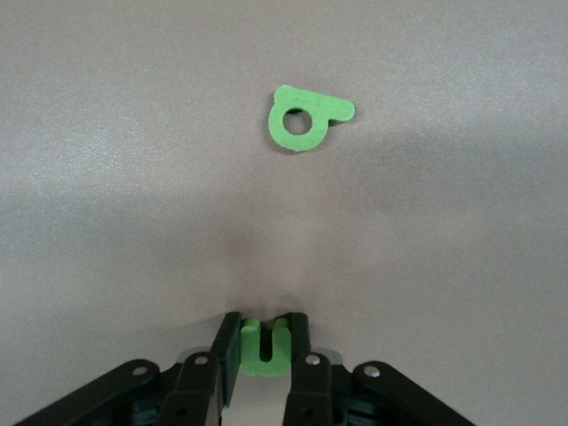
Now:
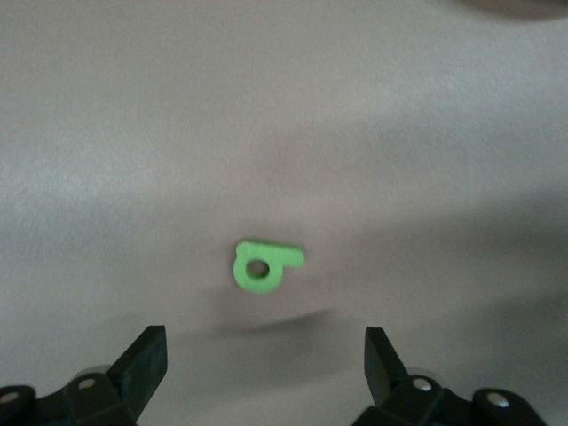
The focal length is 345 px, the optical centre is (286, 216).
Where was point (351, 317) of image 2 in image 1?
[402, 198]
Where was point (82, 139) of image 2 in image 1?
out of view
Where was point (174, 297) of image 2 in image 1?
[192, 157]
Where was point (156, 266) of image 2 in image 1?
[174, 116]
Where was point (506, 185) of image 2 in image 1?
out of view
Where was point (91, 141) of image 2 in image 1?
out of view
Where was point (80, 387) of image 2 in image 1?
on the gripper
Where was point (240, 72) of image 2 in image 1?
out of view
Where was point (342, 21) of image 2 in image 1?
out of view
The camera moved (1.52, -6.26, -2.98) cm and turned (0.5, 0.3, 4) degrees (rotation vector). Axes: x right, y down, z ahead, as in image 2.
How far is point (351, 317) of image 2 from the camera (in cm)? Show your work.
Match in image 1: (402, 198)
Lens distortion: small
Without the rotation = (402, 198) rotated by (-0.5, -0.3, -4) degrees = (399, 193)
Shift in y = 193 - 317 = -124 px
Pixels from centre = 193 - 216 = -23 px
Depth = (focal length * move down - pixels from centre * move ahead) / shift = (345 * (-6.26) - (-23) * (-2.98)) / (-124) = (-2159.7 - 68.54) / (-124) = -2228.24 / (-124) = 18.0 cm
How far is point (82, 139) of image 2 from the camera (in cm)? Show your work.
Match in image 1: out of view, so can't triangulate
Depth: about 16.3 cm
